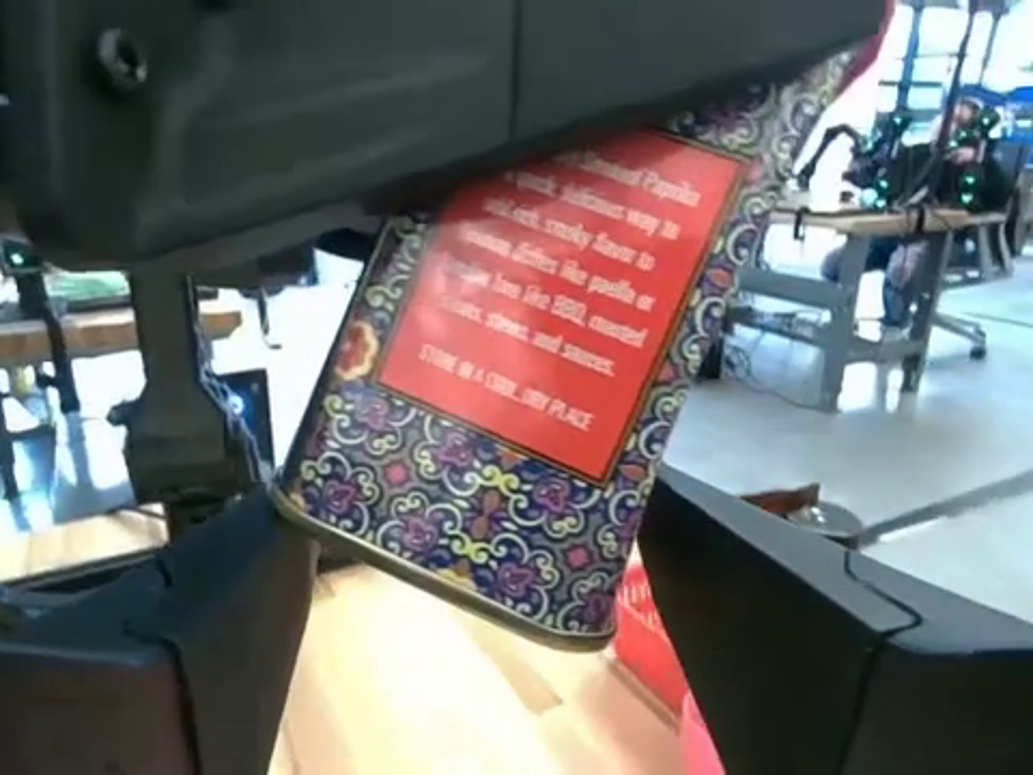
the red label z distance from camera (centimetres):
7.5
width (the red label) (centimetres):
2.8
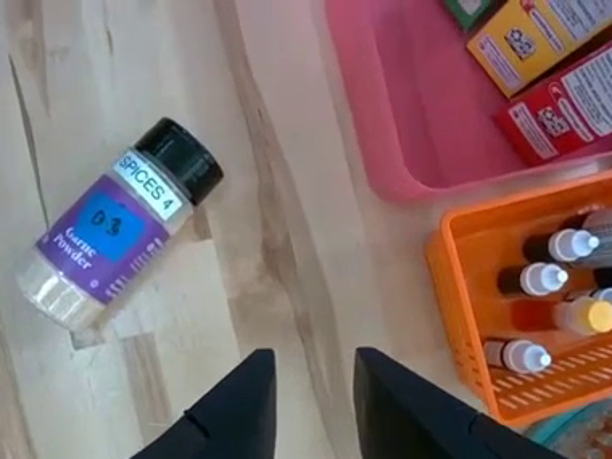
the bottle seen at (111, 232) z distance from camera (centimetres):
24.7
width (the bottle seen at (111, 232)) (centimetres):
4.4
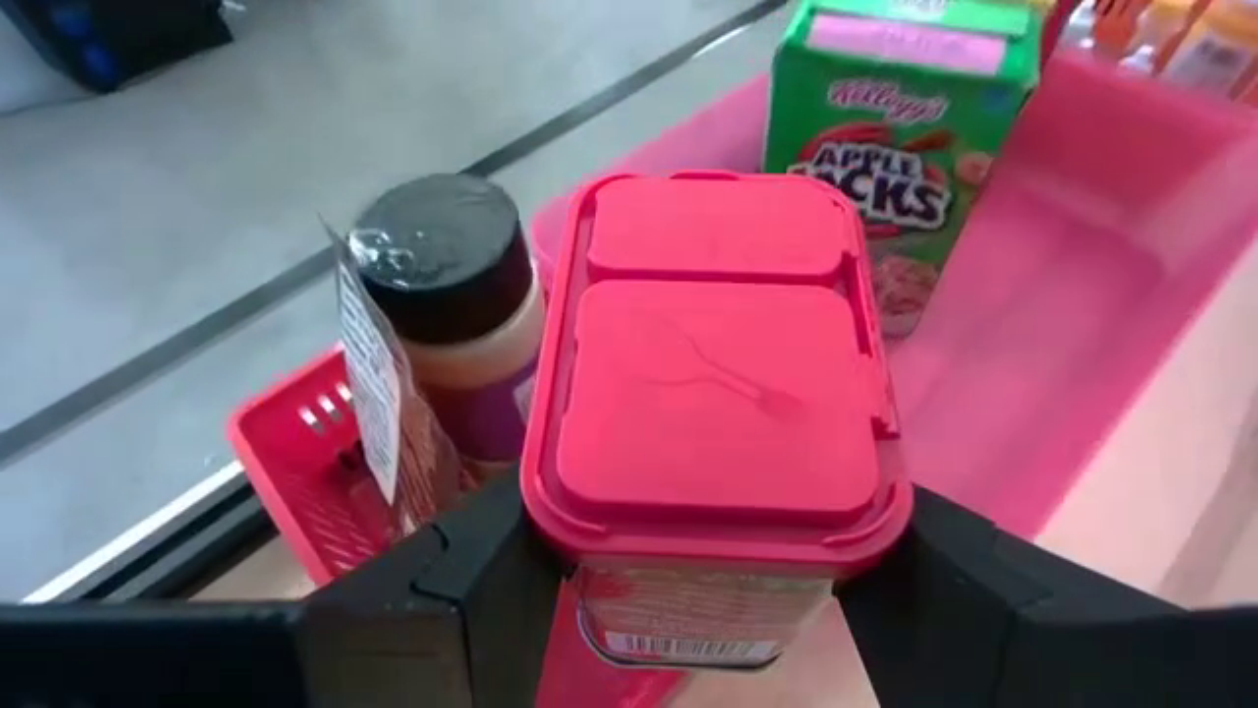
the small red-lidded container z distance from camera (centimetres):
7.5
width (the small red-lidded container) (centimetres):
4.6
